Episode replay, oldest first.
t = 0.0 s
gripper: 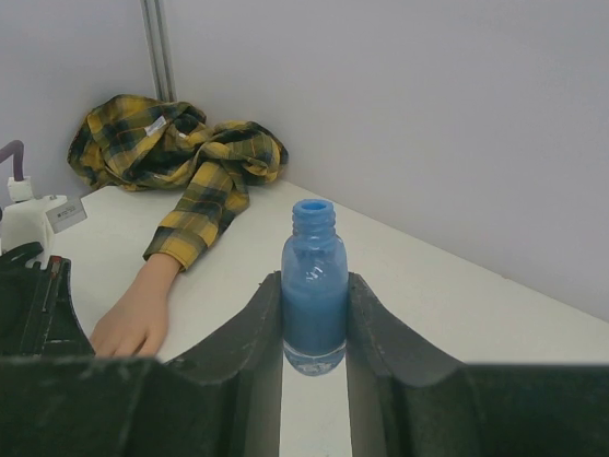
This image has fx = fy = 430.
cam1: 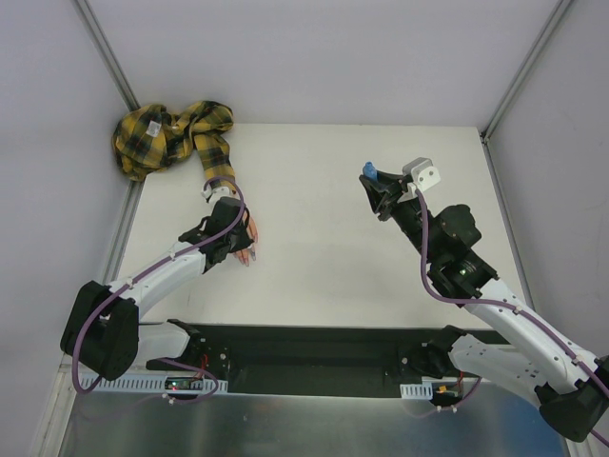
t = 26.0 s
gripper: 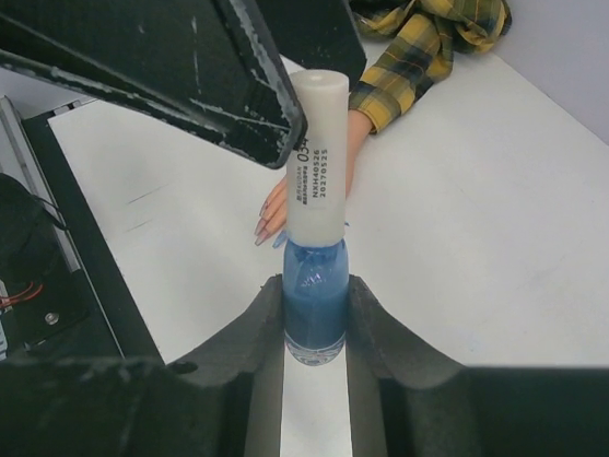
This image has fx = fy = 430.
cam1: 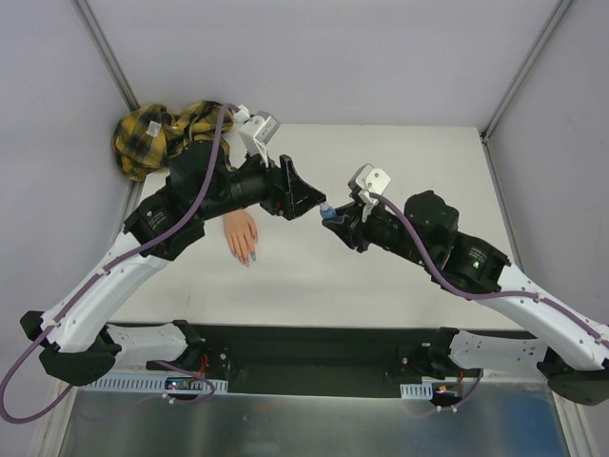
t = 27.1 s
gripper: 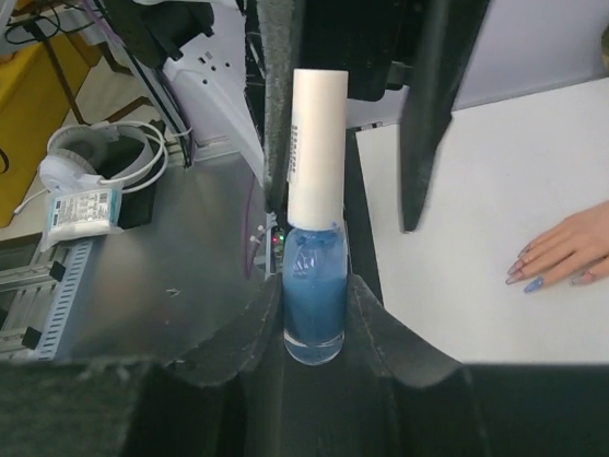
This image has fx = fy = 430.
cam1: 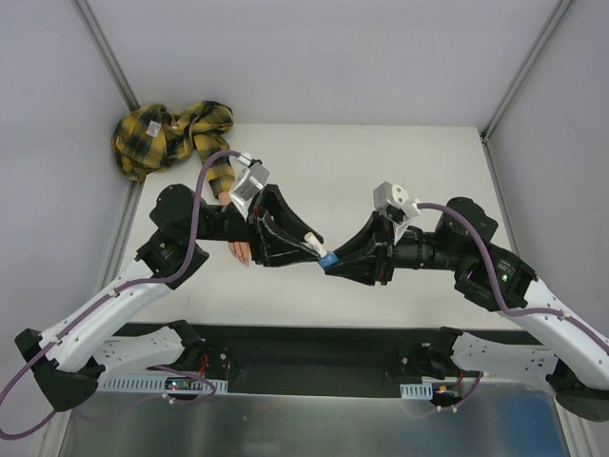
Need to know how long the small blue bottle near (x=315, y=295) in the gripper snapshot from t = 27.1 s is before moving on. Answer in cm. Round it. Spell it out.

Nine centimetres.

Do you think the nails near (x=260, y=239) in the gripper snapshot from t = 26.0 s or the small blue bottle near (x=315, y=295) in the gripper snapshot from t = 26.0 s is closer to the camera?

The small blue bottle.

